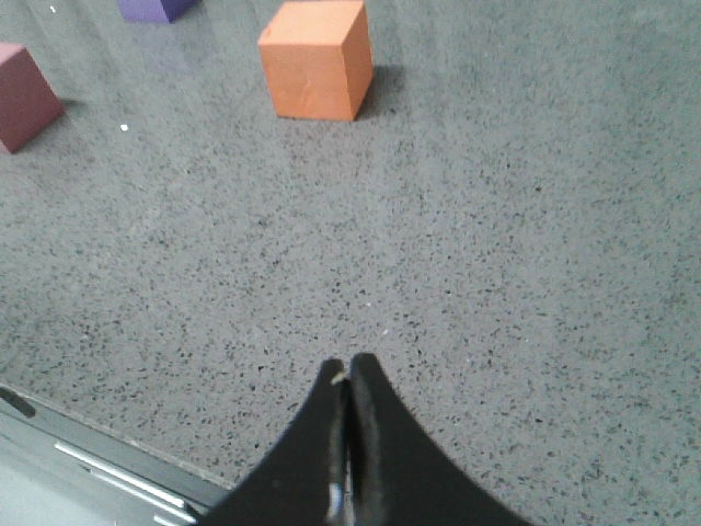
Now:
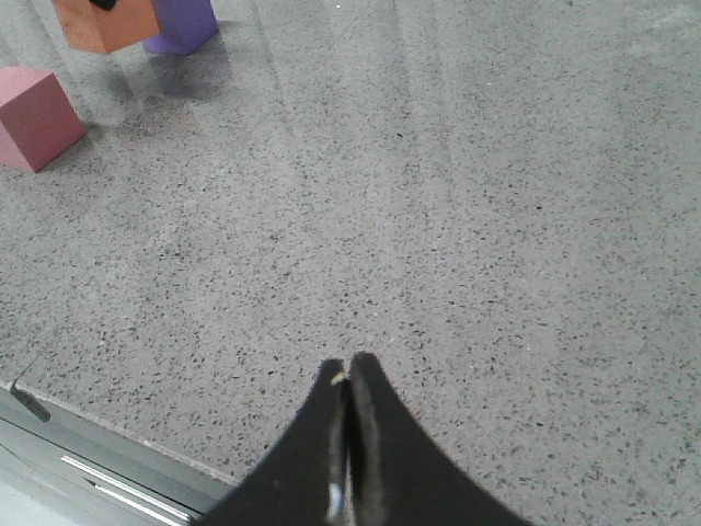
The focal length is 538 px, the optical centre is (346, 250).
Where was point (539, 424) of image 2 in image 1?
[538, 420]
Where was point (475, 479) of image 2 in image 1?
[473, 478]
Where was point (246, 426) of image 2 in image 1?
[236, 425]
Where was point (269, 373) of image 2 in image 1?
[259, 368]
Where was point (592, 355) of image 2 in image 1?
[592, 347]
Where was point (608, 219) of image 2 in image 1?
[610, 201]
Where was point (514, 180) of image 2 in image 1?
[512, 159]
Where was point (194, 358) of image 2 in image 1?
[181, 353]
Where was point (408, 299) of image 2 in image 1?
[402, 289]
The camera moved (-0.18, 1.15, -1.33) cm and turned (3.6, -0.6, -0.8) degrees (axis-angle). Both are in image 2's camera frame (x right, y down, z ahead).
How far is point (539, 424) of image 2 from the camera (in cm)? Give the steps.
In image 1: (538, 420)
Lens distortion: small
Corrected for the turn = (538, 420) rotated by (-3.6, 0.6, 0.8) degrees = (546, 462)
Disparity in y = 462 − 424 = 38 px
Pixels from centre = 462 − 250 = 212 px
Depth = (focal length × move down − pixels from centre × move ahead) / disparity = (538 × 1.15 − 212 × (-1.33)) / 38 = (618.7 − (-281.96)) / 38 = 900.66 / 38 = 23.7 cm
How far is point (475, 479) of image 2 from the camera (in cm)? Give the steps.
In image 1: (473, 478)
Lens distortion: small
Corrected for the turn = (473, 478) rotated by (-3.6, 0.6, 0.8) degrees = (479, 522)
Disparity in y = 522 − 479 = 43 px
Pixels from centre = 522 − 250 = 272 px
Depth = (focal length × move down − pixels from centre × move ahead) / disparity = (538 × 1.15 − 272 × (-1.33)) / 43 = (618.7 − (-361.76)) / 43 = 980.46 / 43 = 22.8 cm
